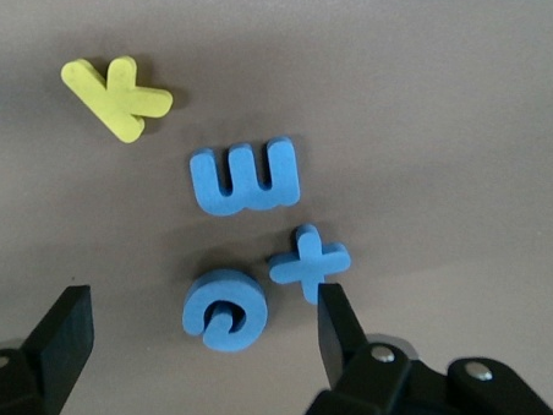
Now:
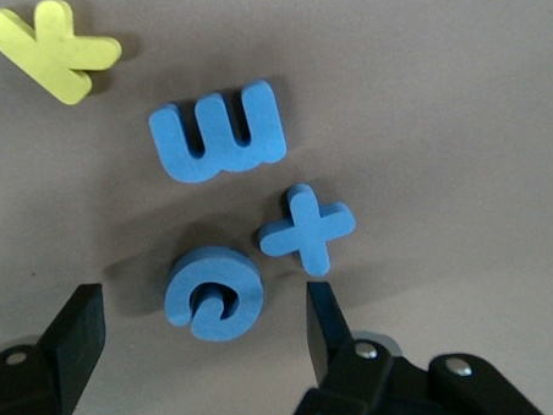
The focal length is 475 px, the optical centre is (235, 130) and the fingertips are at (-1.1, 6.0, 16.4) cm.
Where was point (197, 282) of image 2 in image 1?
[212, 299]
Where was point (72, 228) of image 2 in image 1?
[112, 242]
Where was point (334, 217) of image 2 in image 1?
[334, 255]
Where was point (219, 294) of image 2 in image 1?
[230, 311]
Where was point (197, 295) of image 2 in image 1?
[211, 310]
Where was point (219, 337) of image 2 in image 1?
[227, 348]
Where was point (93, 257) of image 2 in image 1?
[125, 269]
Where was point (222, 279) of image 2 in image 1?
[233, 299]
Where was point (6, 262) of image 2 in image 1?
[51, 265]
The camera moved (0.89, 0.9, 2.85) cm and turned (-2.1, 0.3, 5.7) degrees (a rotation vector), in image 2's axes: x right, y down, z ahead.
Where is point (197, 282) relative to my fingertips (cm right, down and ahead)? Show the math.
In image 1: (212, 299)
Lens distortion: small
Corrected for the turn = (212, 299) rotated by (2.1, -0.3, -5.7) degrees = (226, 281)
Shift in x = 226 − 197 = 29 px
Pixels from centre = 226 − 235 = -9 px
Depth = (focal length × move right − pixels from centre × move ahead) / shift = (475 × 0.89 − (-9) × 2.85) / 29 = (422.75 − (-25.65)) / 29 = 448.4 / 29 = 15.5 cm
Right of the camera = (x − centre x) × depth / focal length = (197 − 235) × 15.5 / 475 = -1.2 cm
Down from the camera = (y − centre y) × depth / focal length = (282 − 130) × 15.5 / 475 = 5.0 cm
Offset = (right, down, depth) − fingertips = (-1.2, 5.0, 15.5) − (-1.1, 6.0, 16.4) = (-0.1, -1.0, -0.9) cm
Between the fingers? maybe
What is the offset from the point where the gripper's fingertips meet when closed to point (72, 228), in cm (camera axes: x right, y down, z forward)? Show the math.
In image 1: (112, 242)
Lens distortion: small
Corrected for the turn = (112, 242) rotated by (2.1, -0.3, -5.7) degrees = (121, 236)
Shift in x = 121 − 72 = 49 px
Pixels from centre = 121 − 235 = -114 px
Depth = (focal length × move right − pixels from centre × move ahead) / shift = (475 × 0.89 − (-114) × 2.85) / 49 = (422.75 − (-324.9)) / 49 = 747.65 / 49 = 15.3 cm
Right of the camera = (x − centre x) × depth / focal length = (72 − 235) × 15.3 / 475 = -5.3 cm
Down from the camera = (y − centre y) × depth / focal length = (228 − 130) × 15.3 / 475 = 3.2 cm
Offset = (right, down, depth) − fingertips = (-5.3, 3.2, 15.3) − (-1.1, 6.0, 16.4) = (-4.2, -2.8, -1.1) cm
Between the fingers? no
